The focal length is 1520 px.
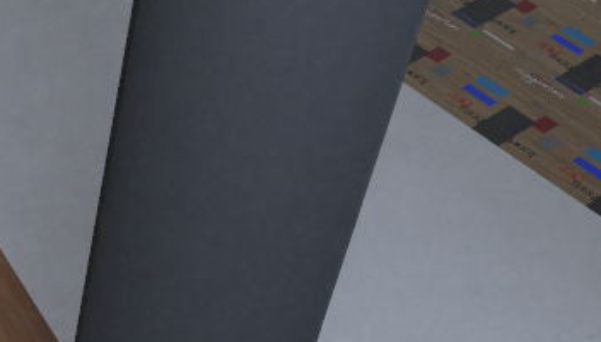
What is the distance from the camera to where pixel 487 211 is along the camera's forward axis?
2.616 feet

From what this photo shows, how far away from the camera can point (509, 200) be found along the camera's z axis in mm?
805

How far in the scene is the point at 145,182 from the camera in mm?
315

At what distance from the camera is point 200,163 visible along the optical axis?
30.4cm

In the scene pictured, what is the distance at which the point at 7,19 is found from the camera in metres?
0.88

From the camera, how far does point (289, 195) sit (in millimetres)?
309

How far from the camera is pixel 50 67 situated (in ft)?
2.78
